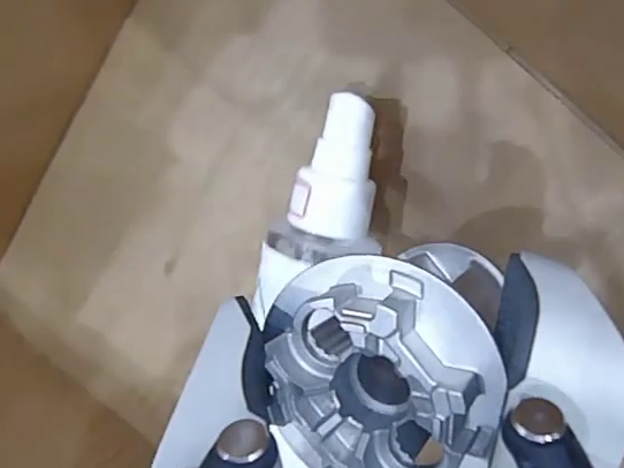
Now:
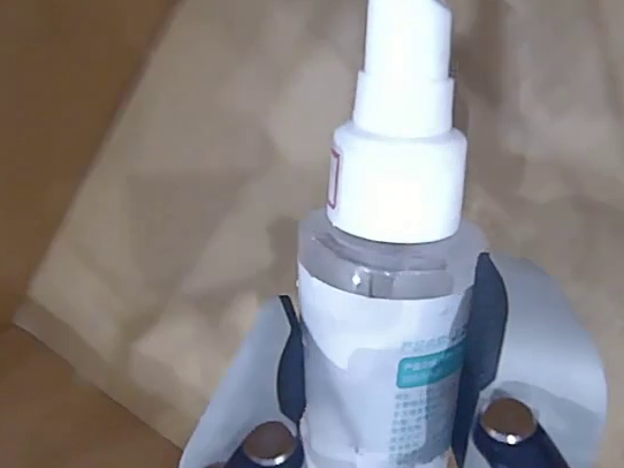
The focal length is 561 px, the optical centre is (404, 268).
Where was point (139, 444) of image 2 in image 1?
[70, 403]
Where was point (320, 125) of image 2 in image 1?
[204, 133]
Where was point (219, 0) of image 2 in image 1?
[133, 50]
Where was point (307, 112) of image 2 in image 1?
[195, 124]
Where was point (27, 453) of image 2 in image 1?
out of view
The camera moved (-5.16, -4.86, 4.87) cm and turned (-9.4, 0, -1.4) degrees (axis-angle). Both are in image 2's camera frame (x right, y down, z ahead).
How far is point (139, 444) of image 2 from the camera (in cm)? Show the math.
Same point in image 1: (70, 403)
Lens distortion: small
Without the rotation = (70, 403) rotated by (9.4, 0, 1.4) degrees = (76, 301)
Disparity in y = 301 − 444 = -143 px
Pixels from centre = 301 − 268 = 33 px
Depth = (focal length × move down − pixels from centre × move ahead) / disparity = (561 × (-4.86) − 33 × 4.87) / (-143) = (-2726.46 − 160.71) / (-143) = -2887.17 / (-143) = 20.2 cm
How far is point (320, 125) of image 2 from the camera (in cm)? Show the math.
Same point in image 1: (204, 133)
Lens distortion: small
Without the rotation = (204, 133) rotated by (9.4, 0, 1.4) degrees = (197, 25)
Disparity in x = 197 − 320 = -123 px
Pixels from centre = 197 − 404 = -207 px
Depth = (focal length × move right − pixels from centre × move ahead) / disparity = (561 × (-5.16) − (-207) × 4.87) / (-123) = (-2894.76 − (-1008.09)) / (-123) = -1886.67 / (-123) = 15.3 cm
